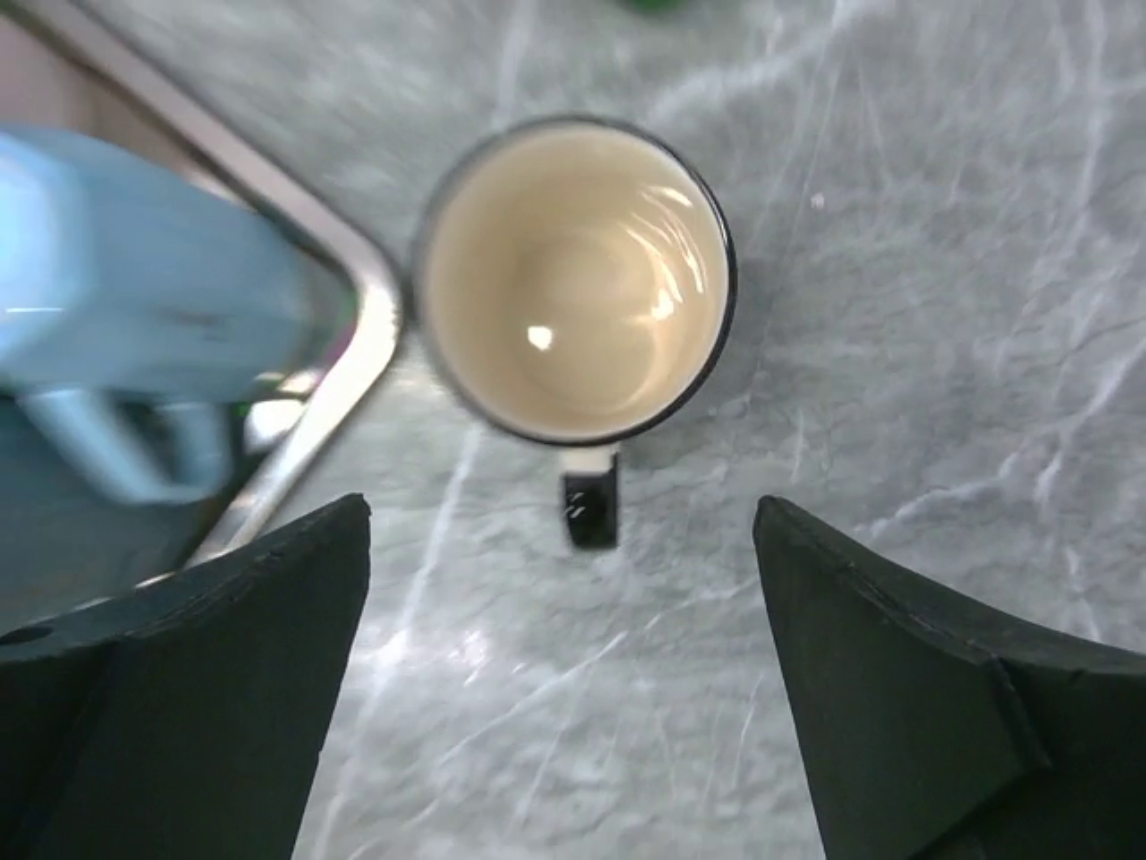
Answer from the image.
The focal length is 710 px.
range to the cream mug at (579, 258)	27cm.
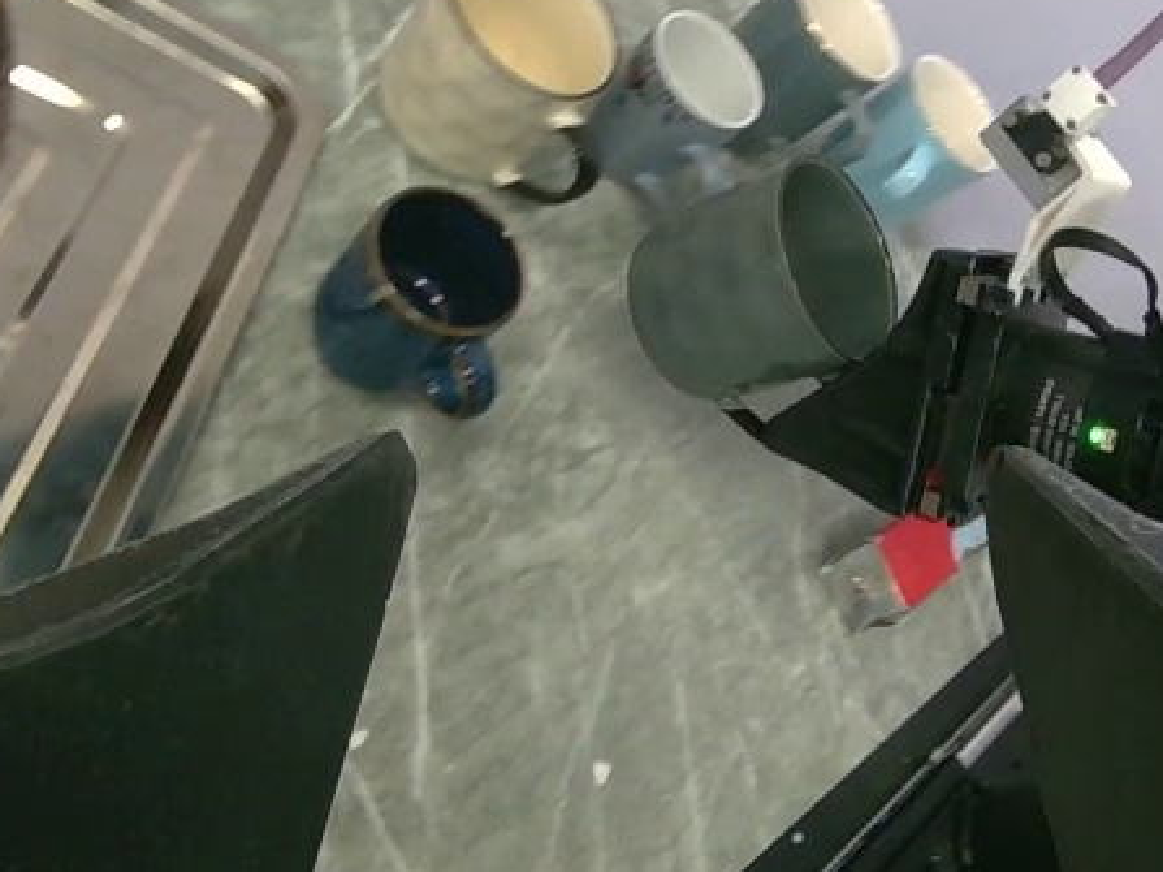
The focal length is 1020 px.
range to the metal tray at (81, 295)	37cm.
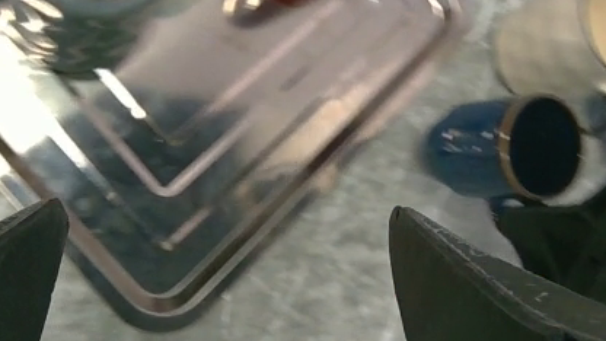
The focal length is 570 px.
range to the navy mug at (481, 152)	34cm.
